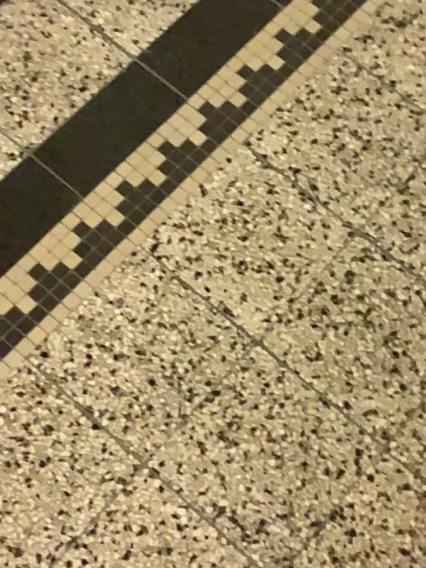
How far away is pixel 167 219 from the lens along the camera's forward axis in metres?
1.40

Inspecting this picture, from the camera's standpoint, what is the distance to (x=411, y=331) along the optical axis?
1332mm

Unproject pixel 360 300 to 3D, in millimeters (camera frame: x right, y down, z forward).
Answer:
(186, 21, 1348)

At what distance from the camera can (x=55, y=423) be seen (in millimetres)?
1299

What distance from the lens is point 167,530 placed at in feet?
4.10

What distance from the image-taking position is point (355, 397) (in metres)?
1.30

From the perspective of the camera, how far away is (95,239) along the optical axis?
1.39 meters

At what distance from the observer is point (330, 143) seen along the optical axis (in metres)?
1.44

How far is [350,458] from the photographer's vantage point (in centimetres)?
127

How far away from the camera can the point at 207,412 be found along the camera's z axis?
1299 mm

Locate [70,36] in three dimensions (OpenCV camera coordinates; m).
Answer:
(-0.20, -0.35, 1.51)
